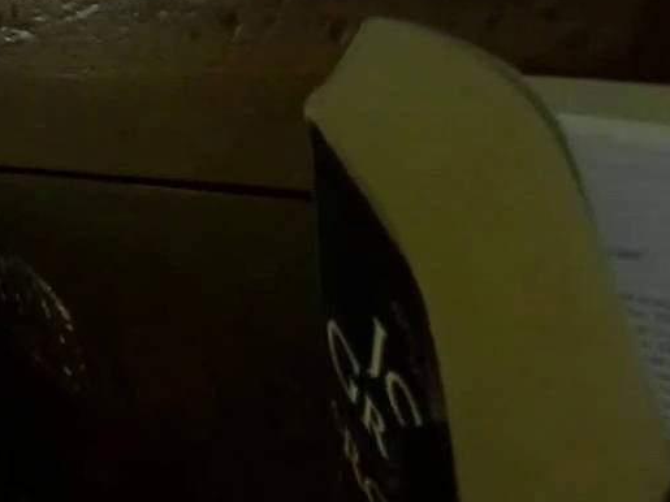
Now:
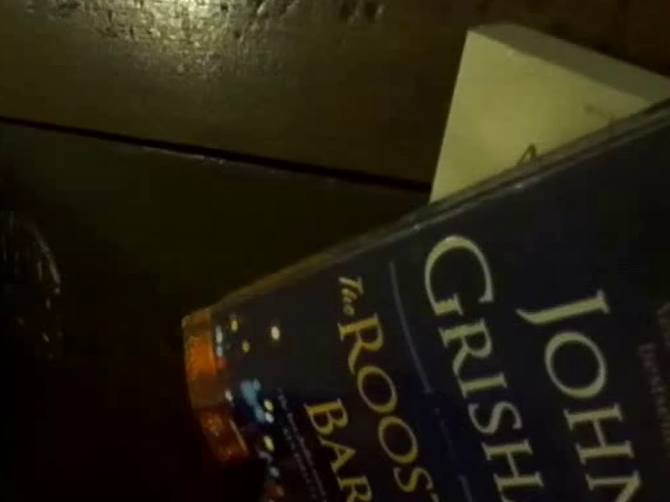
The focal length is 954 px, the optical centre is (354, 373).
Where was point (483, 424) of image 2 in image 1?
hidden
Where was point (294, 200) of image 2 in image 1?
[313, 226]
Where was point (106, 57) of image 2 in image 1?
[70, 95]
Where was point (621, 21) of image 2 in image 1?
[648, 26]
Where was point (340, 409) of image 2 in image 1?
hidden
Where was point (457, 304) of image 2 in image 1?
hidden
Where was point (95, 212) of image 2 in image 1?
[94, 249]
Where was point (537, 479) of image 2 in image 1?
out of view
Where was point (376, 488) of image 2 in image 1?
out of view
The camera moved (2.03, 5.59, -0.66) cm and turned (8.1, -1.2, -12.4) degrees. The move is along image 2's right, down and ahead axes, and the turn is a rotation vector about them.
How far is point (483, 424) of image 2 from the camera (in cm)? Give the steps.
Same point in image 1: hidden, so can't triangulate
Estimated depth ≈ 22.9 cm
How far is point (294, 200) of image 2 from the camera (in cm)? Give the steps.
Same point in image 1: (313, 226)
Lens distortion: small
Corrected for the turn = (313, 226) rotated by (-8.1, 1.2, 12.4) degrees = (351, 358)
Disparity in y = 358 - 200 = 158 px
Pixels from centre = 358 - 373 = -15 px
Depth = (focal length × move down - pixels from centre × move ahead) / disparity = (954 × 5.59 - (-15) × (-0.66)) / 158 = (5332.86 - 9.9) / 158 = 5322.96 / 158 = 33.7 cm
